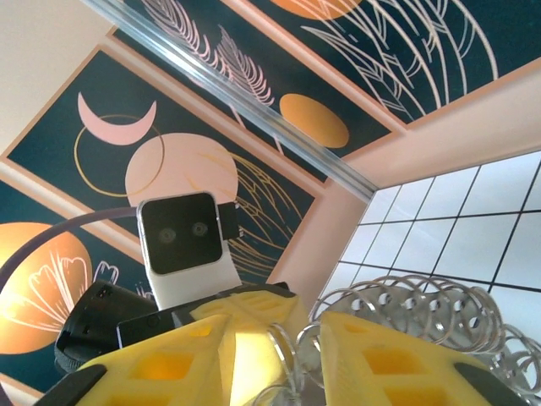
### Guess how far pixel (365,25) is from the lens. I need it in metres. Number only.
0.455

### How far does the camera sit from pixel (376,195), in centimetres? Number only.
79.9

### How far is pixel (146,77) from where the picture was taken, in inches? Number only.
30.2

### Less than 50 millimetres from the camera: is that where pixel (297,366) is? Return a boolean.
false

